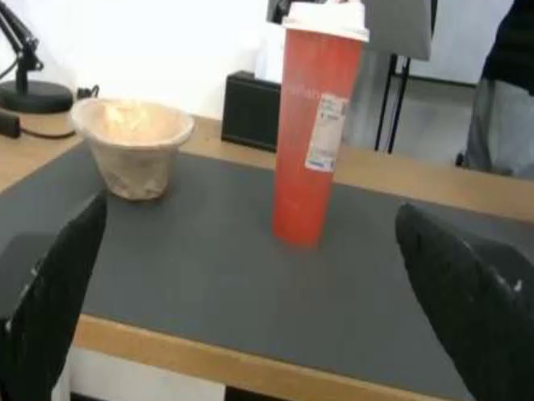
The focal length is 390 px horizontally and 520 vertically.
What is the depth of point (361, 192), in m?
0.623
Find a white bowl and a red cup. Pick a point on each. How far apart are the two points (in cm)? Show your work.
White bowl: at (145, 153), depth: about 41.9 cm
Red cup: at (320, 60), depth: about 37.5 cm
Gap in the image plane: about 18.6 cm
Depth gap = 41.9 - 37.5 = 4.4 cm
Distance = sqrt(gap in the image plane^2 + depth gap^2) = sqrt(18.6^2 + 4.4^2) = 19.1 cm
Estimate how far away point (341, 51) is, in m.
0.371
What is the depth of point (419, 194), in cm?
65.5
